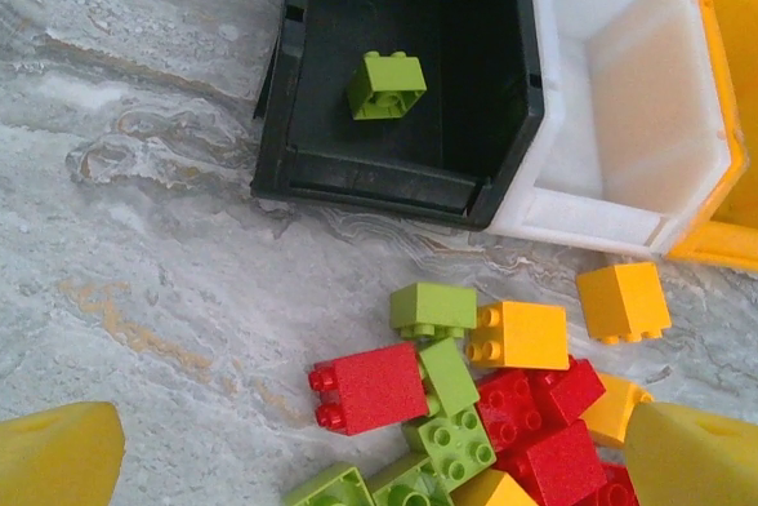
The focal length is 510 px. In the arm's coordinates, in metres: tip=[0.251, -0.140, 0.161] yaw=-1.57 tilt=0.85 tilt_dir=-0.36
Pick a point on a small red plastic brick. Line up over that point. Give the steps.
Small red plastic brick: at (369, 389)
Spot straight below the gripper: (250, 421)
Gap right in the image ≈ 0.044 m
Gap up in the image ≈ 0.013 m
Image right, in the arm's axes = (cos(yaw), sin(yaw)) = (cos(-1.57), sin(-1.57)) = (0.001, -1.000)
Image up, in the arm's axes = (-sin(yaw), cos(yaw)) = (1.000, 0.001)
Move = gap right × image right + gap up × image up = 0.044 × (0.001, -1.000) + 0.013 × (1.000, 0.001) = (0.013, -0.044) m
Goal = tip + move = (0.251, -0.140) + (0.013, -0.044) = (0.264, -0.184) m
Distance to move = √(0.013² + (-0.044)²) = 0.046 m
Lined up already (within 0.02 m)? 0.046 ≥ 0.02, so no
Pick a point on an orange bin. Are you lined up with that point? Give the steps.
Orange bin: at (730, 232)
Spot straight below the gripper: (250, 421)
Gap right in the image ≈ 0.269 m
Gap up in the image ≈ 0.106 m
Image right, in the arm's axes = (cos(yaw), sin(yaw)) = (cos(-1.57), sin(-1.57)) = (0.001, -1.000)
Image up, in the arm's axes = (-sin(yaw), cos(yaw)) = (1.000, 0.001)
Move = gap right × image right + gap up × image up = 0.269 × (0.001, -1.000) + 0.106 × (1.000, 0.001) = (0.106, -0.269) m
Goal = tip + move = (0.251, -0.140) + (0.106, -0.269) = (0.357, -0.409) m
Distance to move = √(0.106² + (-0.269)²) = 0.289 m
Lined up (within 0.02 m)? 0.289 ≥ 0.02, so no
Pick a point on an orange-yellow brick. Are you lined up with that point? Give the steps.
Orange-yellow brick: at (607, 417)
Spot straight below the gripper: (250, 421)
Gap right in the image ≈ 0.179 m
Gap up in the image ≈ 0.001 m
Image right, in the arm's axes = (cos(yaw), sin(yaw)) = (cos(-1.57), sin(-1.57)) = (0.001, -1.000)
Image up, in the arm's axes = (-sin(yaw), cos(yaw)) = (1.000, 0.001)
Move = gap right × image right + gap up × image up = 0.179 × (0.001, -1.000) + 0.001 × (1.000, 0.001) = (0.001, -0.179) m
Goal = tip + move = (0.251, -0.140) + (0.001, -0.179) = (0.252, -0.319) m
Distance to move = √(0.001² + (-0.179)²) = 0.179 m
Lined up (within 0.02 m)? 0.179 ≥ 0.02, so no
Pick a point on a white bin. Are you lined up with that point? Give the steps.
White bin: at (627, 155)
Spot straight below the gripper: (250, 421)
Gap right in the image ≈ 0.220 m
Gap up in the image ≈ 0.159 m
Image right, in the arm's axes = (cos(yaw), sin(yaw)) = (cos(-1.57), sin(-1.57)) = (0.001, -1.000)
Image up, in the arm's axes = (-sin(yaw), cos(yaw)) = (1.000, 0.001)
Move = gap right × image right + gap up × image up = 0.220 × (0.001, -1.000) + 0.159 × (1.000, 0.001) = (0.159, -0.220) m
Goal = tip + move = (0.251, -0.140) + (0.159, -0.220) = (0.410, -0.360) m
Distance to move = √(0.159² + (-0.220)²) = 0.271 m
Lined up (within 0.02 m)? 0.271 ≥ 0.02, so no
